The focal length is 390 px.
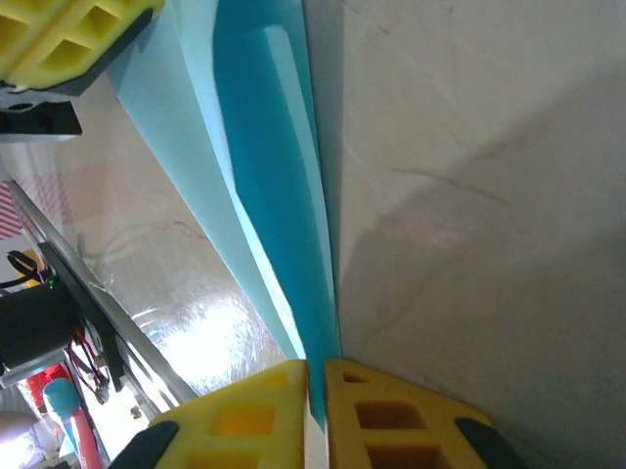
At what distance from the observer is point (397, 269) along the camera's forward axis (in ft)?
0.23

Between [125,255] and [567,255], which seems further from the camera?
[125,255]

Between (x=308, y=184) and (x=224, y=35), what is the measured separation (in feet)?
0.12

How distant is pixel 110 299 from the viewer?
26.6 centimetres

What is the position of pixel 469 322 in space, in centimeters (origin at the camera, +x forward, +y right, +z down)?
(6.1, 2.6, 1.4)

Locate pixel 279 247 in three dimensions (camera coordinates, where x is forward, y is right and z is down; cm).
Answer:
(8.9, -0.7, 0.3)

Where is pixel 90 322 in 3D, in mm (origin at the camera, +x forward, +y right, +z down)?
(295, -169, 67)

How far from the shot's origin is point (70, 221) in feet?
0.92

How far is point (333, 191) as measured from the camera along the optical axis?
0.07m

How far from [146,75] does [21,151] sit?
1.082 ft

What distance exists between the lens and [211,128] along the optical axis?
9.6 cm

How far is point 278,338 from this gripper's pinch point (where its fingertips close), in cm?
1.8

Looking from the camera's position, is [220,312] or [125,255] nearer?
[220,312]

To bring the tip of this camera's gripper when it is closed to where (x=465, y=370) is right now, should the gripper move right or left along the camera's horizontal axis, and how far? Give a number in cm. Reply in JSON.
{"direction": "right", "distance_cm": 2.5}

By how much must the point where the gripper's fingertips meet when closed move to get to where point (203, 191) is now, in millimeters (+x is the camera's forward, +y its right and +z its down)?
(20, -32, -48)

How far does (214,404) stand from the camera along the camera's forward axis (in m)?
0.07

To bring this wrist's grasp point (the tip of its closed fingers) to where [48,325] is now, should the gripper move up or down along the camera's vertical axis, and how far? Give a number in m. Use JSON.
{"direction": "down", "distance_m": 0.041}

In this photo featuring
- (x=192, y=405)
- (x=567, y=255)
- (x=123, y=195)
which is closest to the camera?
(x=567, y=255)

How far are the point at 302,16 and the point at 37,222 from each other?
1.536ft

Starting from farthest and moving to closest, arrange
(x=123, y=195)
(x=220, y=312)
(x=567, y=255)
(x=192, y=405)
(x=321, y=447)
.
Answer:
(x=123, y=195)
(x=220, y=312)
(x=321, y=447)
(x=192, y=405)
(x=567, y=255)

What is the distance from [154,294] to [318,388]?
116 mm

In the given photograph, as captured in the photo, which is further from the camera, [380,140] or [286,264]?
[286,264]

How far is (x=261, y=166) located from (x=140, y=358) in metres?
0.21

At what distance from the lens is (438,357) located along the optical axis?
68mm

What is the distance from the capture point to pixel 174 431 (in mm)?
62

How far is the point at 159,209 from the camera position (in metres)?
0.14
